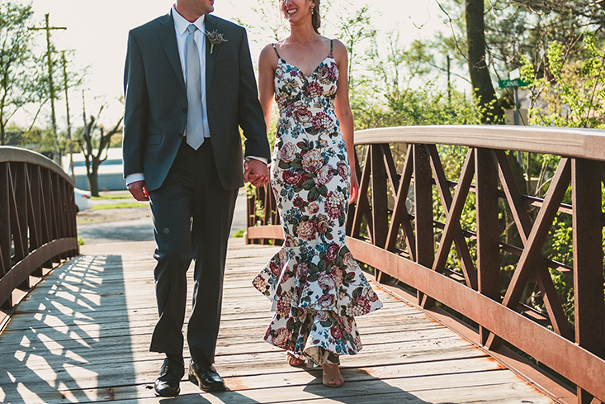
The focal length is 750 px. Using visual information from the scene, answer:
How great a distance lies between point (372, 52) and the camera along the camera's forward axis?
12.6 metres

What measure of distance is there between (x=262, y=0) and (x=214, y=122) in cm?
1081

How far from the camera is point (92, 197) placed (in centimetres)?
4824

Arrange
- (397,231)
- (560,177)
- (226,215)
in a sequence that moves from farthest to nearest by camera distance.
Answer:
(397,231)
(226,215)
(560,177)

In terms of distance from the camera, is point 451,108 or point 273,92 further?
point 451,108

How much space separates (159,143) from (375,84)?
371 inches

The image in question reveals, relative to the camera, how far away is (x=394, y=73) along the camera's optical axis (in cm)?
1226

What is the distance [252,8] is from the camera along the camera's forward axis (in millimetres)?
13445

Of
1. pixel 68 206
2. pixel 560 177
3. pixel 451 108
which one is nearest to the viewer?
pixel 560 177

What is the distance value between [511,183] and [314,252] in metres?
0.91

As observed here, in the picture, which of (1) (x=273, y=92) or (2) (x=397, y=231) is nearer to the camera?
(1) (x=273, y=92)

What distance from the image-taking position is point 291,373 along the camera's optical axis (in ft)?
11.0

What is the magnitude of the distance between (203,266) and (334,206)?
2.15ft

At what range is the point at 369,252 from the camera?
5.39 m

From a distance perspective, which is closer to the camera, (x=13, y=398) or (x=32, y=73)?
(x=13, y=398)

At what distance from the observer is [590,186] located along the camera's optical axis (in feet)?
8.54

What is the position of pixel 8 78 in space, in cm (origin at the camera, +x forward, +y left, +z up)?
(3067, 1212, 507)

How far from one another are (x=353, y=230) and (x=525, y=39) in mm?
8199

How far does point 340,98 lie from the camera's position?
11.5ft

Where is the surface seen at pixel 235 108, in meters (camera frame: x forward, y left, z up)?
(3.21, 0.29, 0.40)

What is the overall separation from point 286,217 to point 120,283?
291cm

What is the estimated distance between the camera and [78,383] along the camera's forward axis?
10.7 feet

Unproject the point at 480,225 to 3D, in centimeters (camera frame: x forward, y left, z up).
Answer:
(356, -84, -11)
